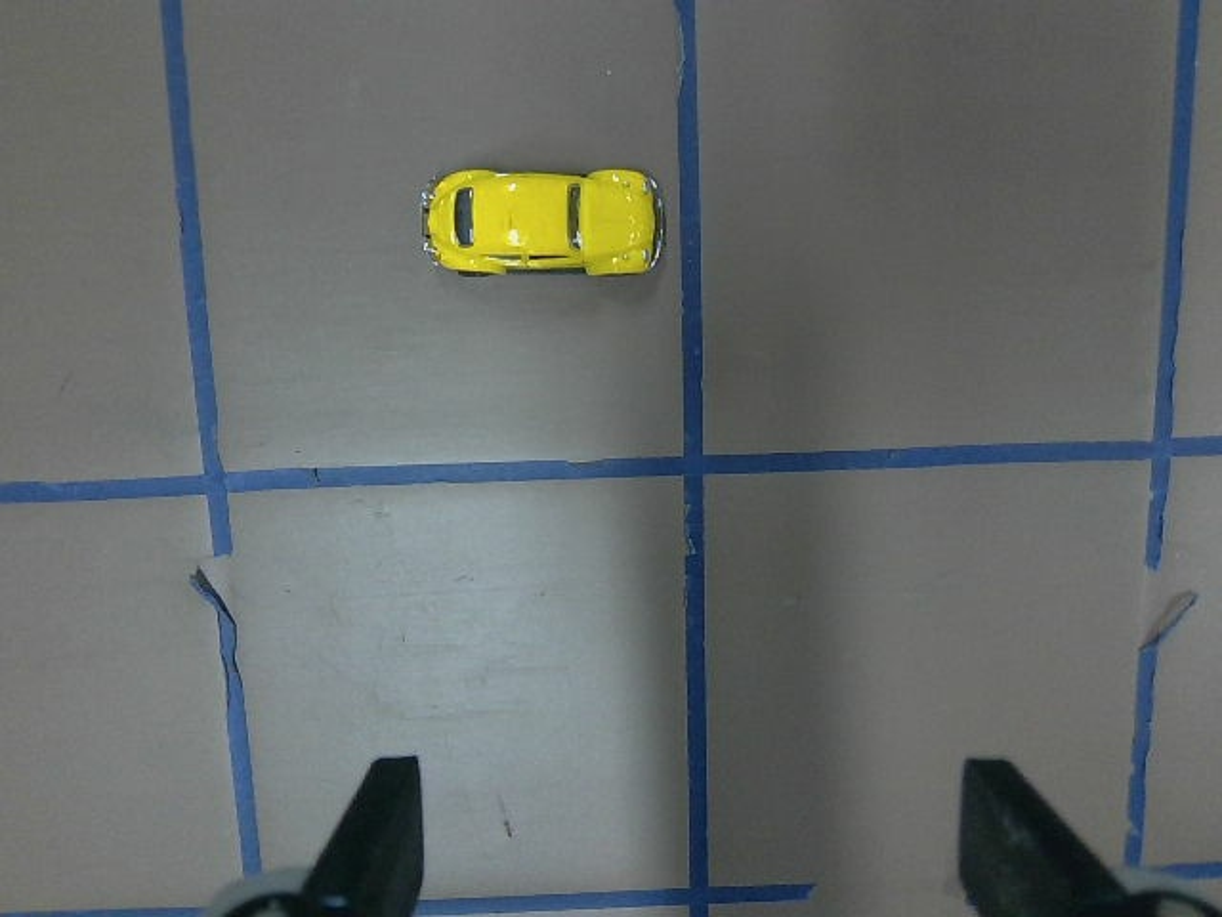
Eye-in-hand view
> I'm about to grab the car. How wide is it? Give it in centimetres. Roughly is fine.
I'd say 4 cm.
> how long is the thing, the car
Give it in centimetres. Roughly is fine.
Around 11 cm, longest side.
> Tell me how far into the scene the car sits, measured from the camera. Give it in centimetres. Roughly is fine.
The car sits about 40 cm away.
